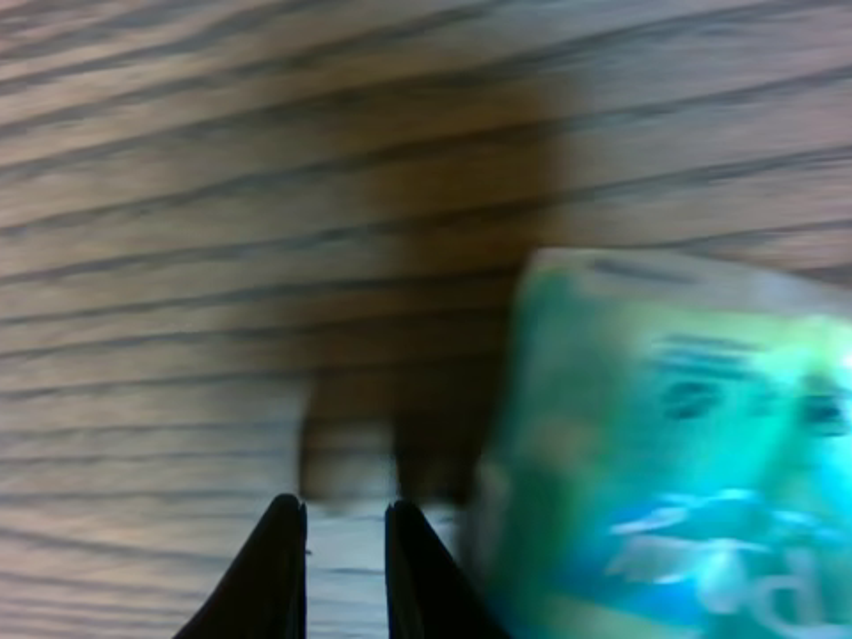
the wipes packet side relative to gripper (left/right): Right.
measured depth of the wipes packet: 2.8 in.
